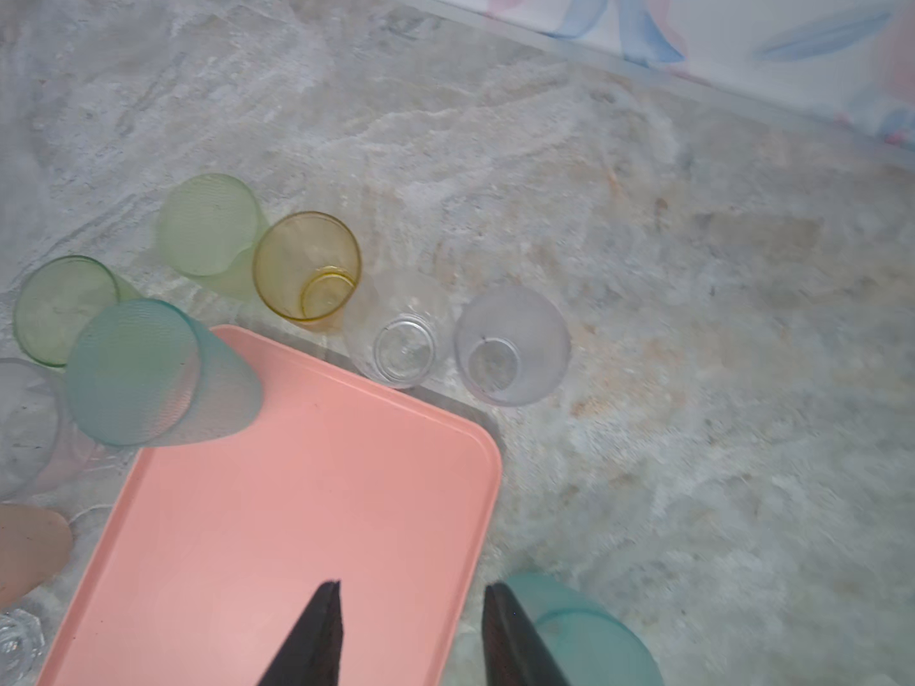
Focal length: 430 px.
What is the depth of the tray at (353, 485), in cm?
32.2
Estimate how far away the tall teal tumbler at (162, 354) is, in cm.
23.2
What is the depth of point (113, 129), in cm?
40.7
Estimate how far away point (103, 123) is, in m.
0.409
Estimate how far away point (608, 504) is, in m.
0.330
